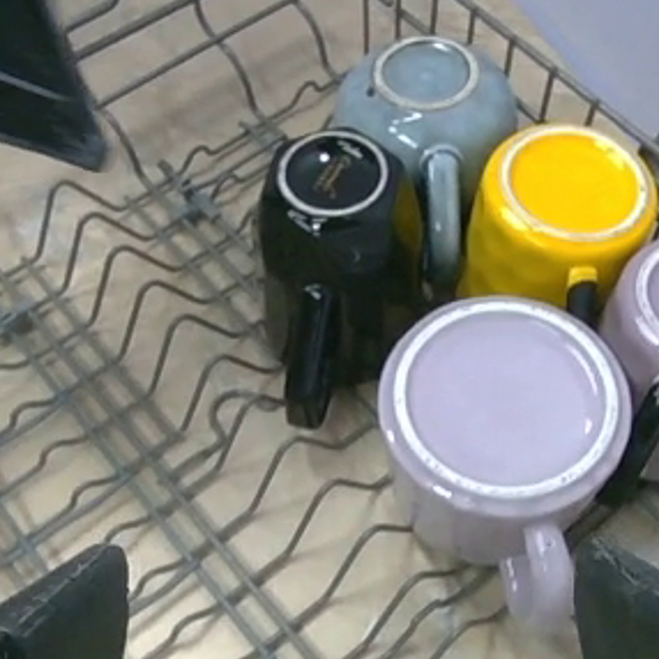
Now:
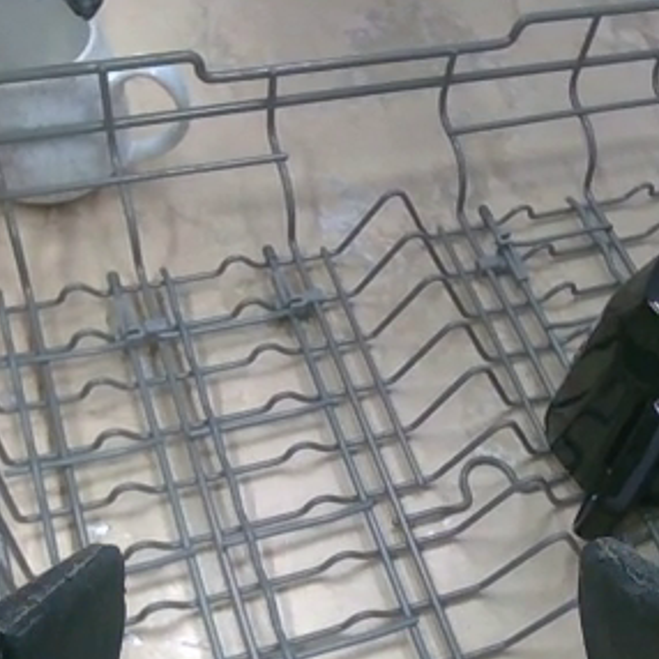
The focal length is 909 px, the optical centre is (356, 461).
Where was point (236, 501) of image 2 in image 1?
[7, 519]
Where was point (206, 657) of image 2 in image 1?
out of view
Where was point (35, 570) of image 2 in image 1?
out of view
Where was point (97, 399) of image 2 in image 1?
out of view
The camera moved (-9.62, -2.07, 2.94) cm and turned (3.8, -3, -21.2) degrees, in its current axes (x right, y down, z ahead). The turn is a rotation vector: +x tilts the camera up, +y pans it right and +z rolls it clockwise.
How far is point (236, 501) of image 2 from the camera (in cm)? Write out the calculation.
Match in image 1: (7, 519)
Lens distortion: small
Corrected for the turn = (7, 519) rotated by (-3.8, 3, 21.2) degrees = (51, 457)
Disparity in x = 51 − 236 = -185 px
Pixels from centre = 51 − 356 = -305 px
Depth = (focal length × move right − pixels from centre × move ahead) / disparity = (909 × (-9.62) − (-305) × 2.94) / (-185) = (-8744.58 − (-896.7)) / (-185) = -7847.88 / (-185) = 42.4 cm
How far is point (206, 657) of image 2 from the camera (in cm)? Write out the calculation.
Match in image 1: out of view, so can't triangulate
Estimated depth ≈ 38.6 cm
